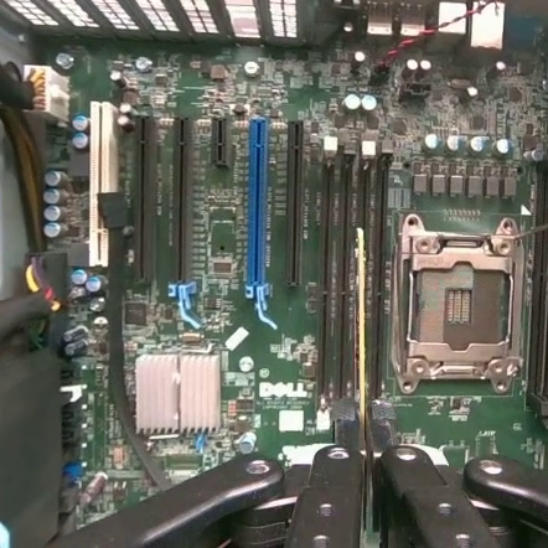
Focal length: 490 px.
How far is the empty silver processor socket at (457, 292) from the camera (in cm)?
28.0
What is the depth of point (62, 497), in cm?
25.8
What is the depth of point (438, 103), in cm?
27.8
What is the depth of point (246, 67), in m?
0.27
